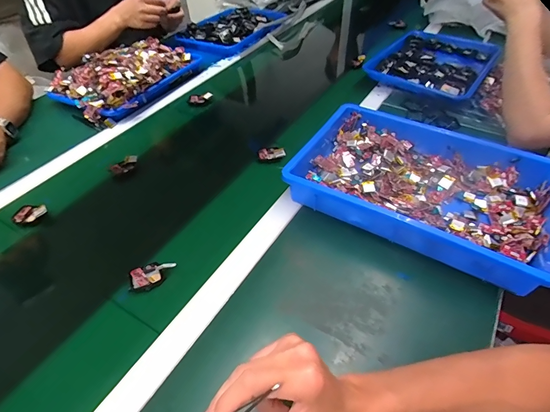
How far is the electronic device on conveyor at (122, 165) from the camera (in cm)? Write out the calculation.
Edge pixels: (111, 173), (137, 157)
Actual size ≈ 5.8 cm
Size in the image = sqrt((137 - 111)^2 + (173 - 157)^2) = 31 px
Focal length ≈ 340 px
Depth = focal length * actual size / size in the image = 340 * 5.8 / 31 = 63.6 cm
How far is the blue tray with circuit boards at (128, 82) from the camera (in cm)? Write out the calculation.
Edge pixels: (82, 114), (184, 48)
Actual size ≈ 30.3 cm
Size in the image = sqrt((184 - 82)^2 + (114 - 48)^2) = 121 px
Depth = focal length * actual size / size in the image = 340 * 30.3 / 121 = 85.1 cm
